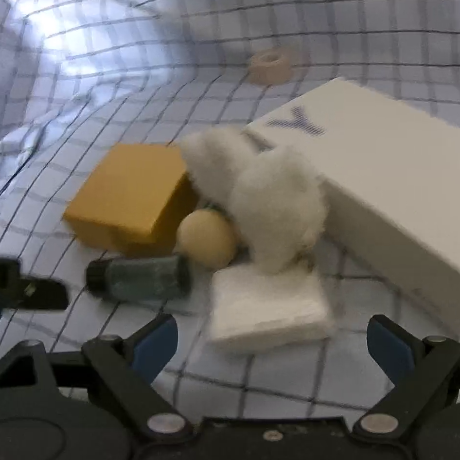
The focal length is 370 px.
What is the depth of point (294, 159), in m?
0.157
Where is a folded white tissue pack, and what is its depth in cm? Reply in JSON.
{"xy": [271, 304], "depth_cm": 17.3}
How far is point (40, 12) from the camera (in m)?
0.334
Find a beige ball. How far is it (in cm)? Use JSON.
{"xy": [207, 238], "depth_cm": 21.0}
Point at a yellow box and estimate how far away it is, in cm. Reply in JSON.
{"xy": [134, 197], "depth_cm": 23.8}
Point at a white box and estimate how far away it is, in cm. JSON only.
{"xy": [426, 202], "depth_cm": 16.7}
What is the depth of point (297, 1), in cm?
34.8
